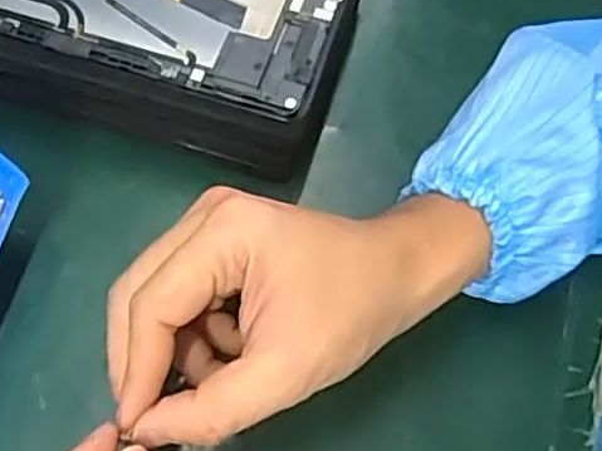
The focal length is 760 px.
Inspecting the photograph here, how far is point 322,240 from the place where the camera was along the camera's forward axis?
27.5 cm

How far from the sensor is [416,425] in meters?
0.348

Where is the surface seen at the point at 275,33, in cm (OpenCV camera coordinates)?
(-1.2, -9.0, 35.9)

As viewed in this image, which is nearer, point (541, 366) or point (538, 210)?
point (538, 210)

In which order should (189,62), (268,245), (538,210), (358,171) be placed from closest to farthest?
(268,245) → (538,210) → (189,62) → (358,171)

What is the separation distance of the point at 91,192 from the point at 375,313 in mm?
168

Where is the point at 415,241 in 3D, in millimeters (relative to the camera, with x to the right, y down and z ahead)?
(43, 6, 302)

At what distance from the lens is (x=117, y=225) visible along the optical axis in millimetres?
372

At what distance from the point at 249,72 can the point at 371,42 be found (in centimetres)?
11.4

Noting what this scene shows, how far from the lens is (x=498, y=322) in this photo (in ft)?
1.218

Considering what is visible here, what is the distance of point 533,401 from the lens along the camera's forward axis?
35.4 cm

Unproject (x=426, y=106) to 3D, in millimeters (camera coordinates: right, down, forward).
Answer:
(65, -64, 419)

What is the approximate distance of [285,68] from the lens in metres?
0.350

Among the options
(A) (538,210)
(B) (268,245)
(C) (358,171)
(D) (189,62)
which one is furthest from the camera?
(C) (358,171)

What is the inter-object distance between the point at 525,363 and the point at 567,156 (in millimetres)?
102

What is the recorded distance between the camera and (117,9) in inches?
14.29

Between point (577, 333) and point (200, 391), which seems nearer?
point (200, 391)

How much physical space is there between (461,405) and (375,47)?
0.655ft

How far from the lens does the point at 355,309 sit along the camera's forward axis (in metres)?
0.278

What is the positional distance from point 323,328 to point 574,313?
6.11 inches

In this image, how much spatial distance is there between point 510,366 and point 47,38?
0.262m

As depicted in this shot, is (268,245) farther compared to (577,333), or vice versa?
(577,333)

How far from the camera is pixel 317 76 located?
1.157ft
